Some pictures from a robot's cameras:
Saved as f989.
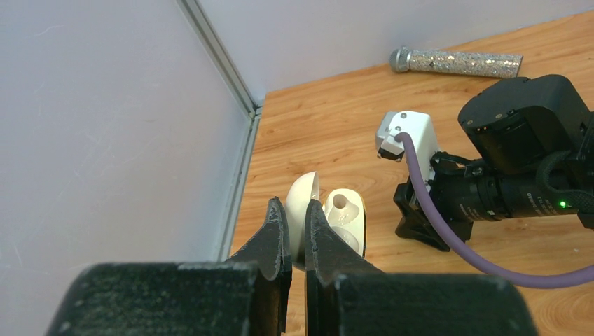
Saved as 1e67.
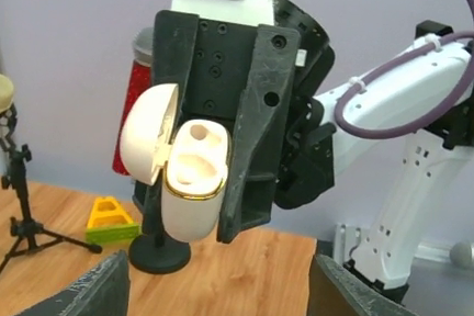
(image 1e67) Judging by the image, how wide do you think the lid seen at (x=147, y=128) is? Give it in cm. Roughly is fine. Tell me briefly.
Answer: Something like 2 cm.
